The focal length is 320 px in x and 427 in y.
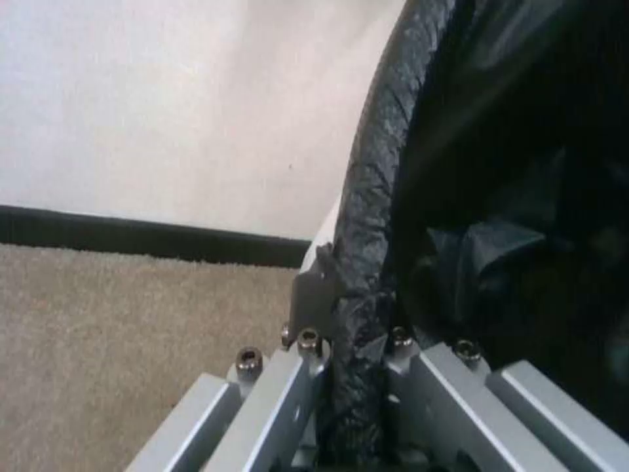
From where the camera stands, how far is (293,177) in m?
0.538

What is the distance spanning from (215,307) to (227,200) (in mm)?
133

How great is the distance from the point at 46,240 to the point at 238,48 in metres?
0.369

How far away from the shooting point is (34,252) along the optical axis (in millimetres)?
474

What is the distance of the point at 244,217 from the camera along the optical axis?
56.1 centimetres

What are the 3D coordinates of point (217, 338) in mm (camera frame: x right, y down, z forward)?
(-148, 116, 493)

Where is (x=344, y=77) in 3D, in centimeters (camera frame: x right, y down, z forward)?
(4.5, -17.6, 46.0)

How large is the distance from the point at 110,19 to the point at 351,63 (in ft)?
0.990

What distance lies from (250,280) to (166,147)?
8.55 inches

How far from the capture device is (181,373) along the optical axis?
445 mm

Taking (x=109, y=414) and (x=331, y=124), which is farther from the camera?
(x=331, y=124)

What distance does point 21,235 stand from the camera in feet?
1.533

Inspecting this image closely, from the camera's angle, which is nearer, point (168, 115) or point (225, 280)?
point (168, 115)

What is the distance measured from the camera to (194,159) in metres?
0.482

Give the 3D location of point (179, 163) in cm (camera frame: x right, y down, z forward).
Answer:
(-20.2, -8.6, 48.0)

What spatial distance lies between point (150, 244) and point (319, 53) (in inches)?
13.97

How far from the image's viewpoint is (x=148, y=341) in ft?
1.492

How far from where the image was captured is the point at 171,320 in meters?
0.486

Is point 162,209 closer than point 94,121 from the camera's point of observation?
No

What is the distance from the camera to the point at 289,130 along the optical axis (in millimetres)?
490

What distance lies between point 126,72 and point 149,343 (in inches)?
10.86
